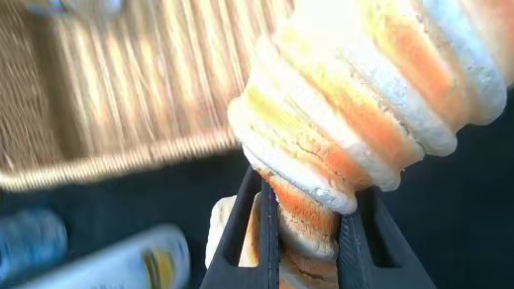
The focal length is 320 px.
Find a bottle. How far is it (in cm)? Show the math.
Position in the image: (15, 244)
Endpoints: (5, 217), (18, 274)
Size in the image = √((18 − 5)² + (274 − 217)²) = 58 px
True size ≈ 4.8 cm
Depth = focal length × true size / size in the image = 320 × 4.8 / 58 = 26.5 cm
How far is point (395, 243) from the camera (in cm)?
8.4
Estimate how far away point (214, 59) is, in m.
0.258
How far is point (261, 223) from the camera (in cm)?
9.1
